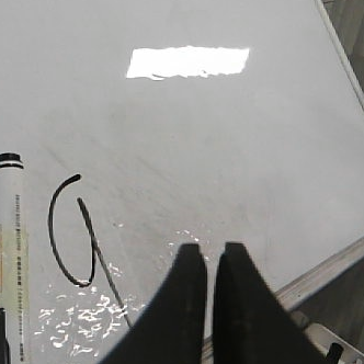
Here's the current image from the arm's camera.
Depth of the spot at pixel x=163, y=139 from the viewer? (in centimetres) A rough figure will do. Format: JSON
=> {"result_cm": 43}
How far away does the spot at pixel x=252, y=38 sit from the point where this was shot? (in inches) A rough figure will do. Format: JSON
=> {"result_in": 23}
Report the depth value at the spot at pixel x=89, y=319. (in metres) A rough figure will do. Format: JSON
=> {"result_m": 0.34}
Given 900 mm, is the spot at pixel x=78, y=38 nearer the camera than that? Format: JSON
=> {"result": true}
